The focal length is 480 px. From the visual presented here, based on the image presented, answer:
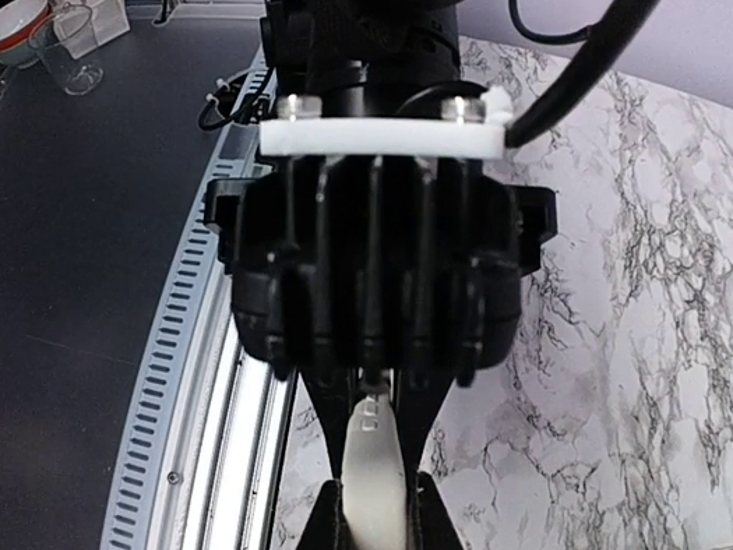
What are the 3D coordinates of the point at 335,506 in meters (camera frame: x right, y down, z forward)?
(-0.006, 0.043, 0.082)

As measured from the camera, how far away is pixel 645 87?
0.569 m

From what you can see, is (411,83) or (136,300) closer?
(411,83)

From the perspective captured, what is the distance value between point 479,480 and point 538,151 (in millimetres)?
345

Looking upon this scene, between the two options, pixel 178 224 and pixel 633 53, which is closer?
pixel 178 224

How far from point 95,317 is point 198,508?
7.49 inches

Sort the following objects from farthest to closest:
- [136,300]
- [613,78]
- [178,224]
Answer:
[613,78] > [178,224] > [136,300]

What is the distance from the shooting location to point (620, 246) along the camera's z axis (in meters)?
0.443

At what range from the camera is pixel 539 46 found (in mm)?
591

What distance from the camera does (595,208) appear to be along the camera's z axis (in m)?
0.462

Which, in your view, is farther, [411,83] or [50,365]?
[50,365]

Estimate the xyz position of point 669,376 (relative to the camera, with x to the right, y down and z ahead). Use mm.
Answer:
(282, 97, 382)

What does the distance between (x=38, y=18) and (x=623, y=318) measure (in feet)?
2.565

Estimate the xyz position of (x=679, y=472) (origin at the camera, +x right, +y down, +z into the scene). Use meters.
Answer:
(0.277, 0.178, 0.341)

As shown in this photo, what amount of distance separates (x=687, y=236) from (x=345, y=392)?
1.621ft

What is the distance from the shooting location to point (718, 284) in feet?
1.410

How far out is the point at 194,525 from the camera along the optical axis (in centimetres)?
31.4

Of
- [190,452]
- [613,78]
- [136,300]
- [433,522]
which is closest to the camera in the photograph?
[433,522]

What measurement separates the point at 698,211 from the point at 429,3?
512mm

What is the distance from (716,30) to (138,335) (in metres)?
0.834

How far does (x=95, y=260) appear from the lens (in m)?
0.407

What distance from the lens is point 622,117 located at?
0.532 m

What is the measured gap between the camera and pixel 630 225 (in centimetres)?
45.5
